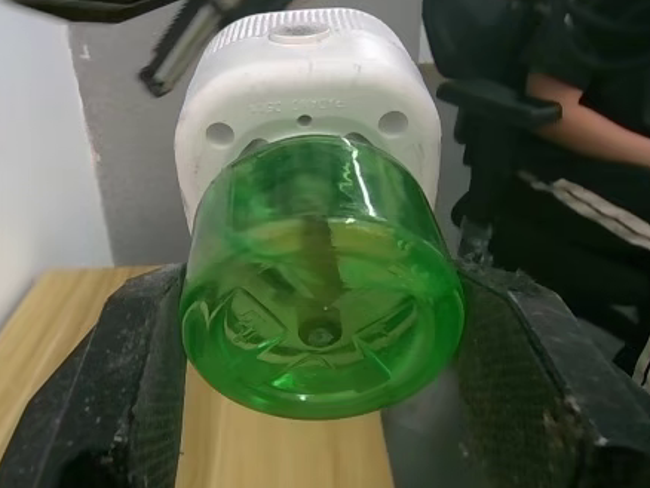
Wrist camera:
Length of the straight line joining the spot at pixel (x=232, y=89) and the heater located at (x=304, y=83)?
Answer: 13 millimeters
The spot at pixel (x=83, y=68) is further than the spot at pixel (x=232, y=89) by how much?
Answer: 553 millimeters
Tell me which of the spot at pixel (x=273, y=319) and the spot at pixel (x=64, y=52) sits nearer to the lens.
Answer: the spot at pixel (x=273, y=319)
